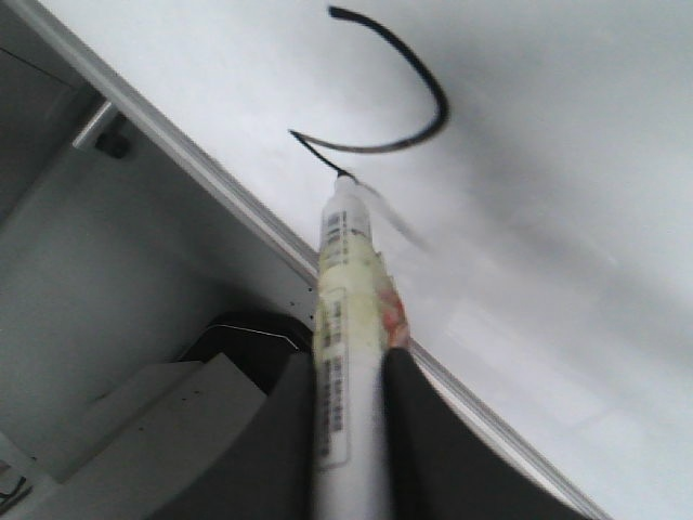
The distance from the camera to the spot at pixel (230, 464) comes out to 0.07 m.
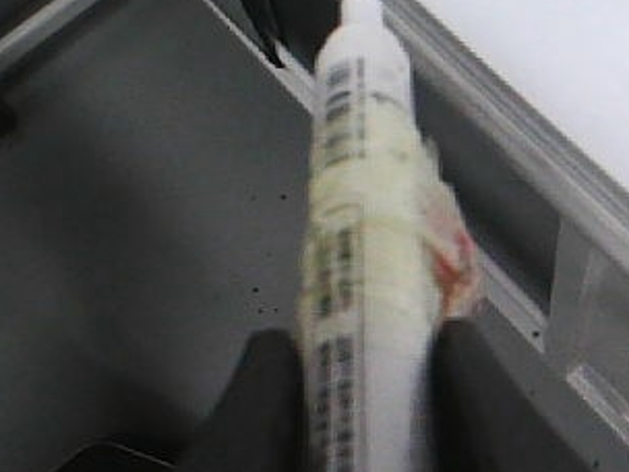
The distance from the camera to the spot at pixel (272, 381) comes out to 0.10 m.
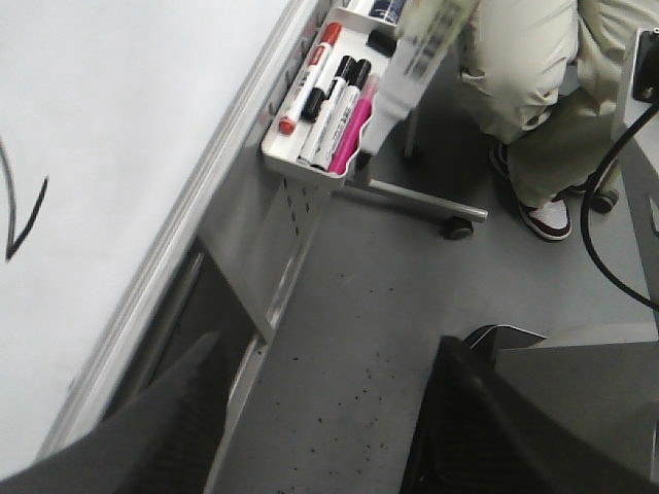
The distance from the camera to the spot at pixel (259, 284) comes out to 0.59 m.
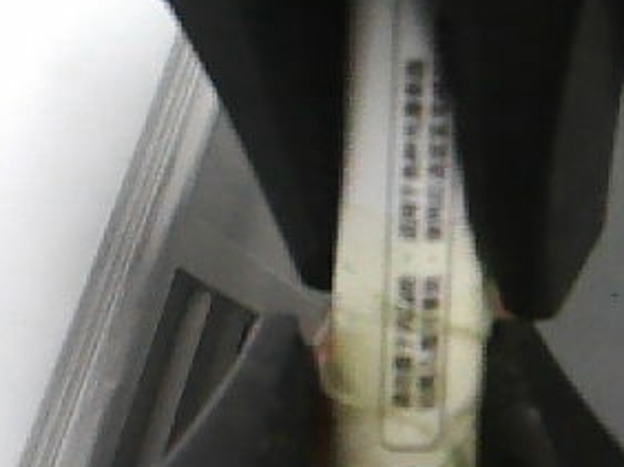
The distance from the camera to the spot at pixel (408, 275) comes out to 0.10 m.
